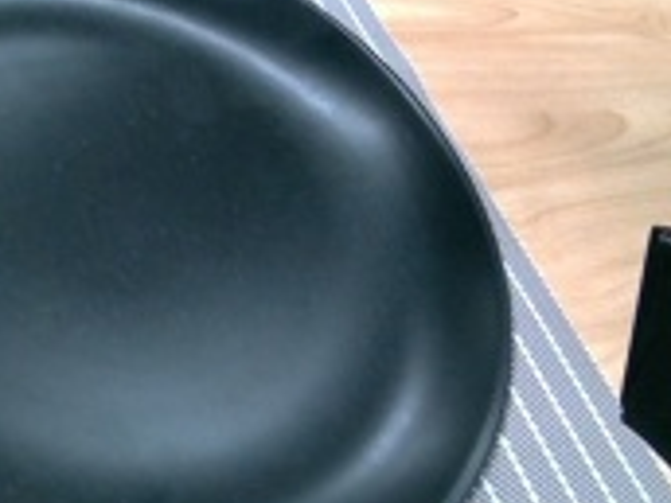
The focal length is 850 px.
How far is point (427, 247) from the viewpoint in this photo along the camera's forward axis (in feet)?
0.82

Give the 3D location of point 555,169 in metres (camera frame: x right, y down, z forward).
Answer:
(0.080, -0.031, 0.334)

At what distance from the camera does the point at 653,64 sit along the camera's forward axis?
420mm

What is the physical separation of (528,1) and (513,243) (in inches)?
6.13

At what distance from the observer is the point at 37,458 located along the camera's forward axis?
0.18 meters

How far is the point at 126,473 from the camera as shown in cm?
18.6

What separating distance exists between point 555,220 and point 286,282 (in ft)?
0.40

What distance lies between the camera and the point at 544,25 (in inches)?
15.60

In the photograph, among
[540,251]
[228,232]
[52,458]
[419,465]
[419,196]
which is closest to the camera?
[52,458]

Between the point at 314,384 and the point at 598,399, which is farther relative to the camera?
the point at 598,399

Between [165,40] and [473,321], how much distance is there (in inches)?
4.91

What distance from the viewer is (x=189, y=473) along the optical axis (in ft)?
0.63

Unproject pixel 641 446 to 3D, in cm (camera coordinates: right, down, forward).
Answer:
(8.8, 5.7, 27.1)

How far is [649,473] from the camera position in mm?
266

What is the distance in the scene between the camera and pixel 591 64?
1.294ft

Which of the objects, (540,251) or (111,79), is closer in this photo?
(111,79)

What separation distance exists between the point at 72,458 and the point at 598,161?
24.6cm

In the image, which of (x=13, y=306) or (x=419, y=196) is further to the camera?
(x=419, y=196)

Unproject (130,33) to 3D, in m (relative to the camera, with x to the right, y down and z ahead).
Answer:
(-0.063, -0.068, 0.254)

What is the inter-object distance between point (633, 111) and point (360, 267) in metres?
0.20

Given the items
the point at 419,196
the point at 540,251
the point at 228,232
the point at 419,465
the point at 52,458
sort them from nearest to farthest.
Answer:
the point at 52,458 < the point at 419,465 < the point at 228,232 < the point at 419,196 < the point at 540,251

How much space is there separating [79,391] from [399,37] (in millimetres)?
206

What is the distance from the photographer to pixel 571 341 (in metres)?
0.28
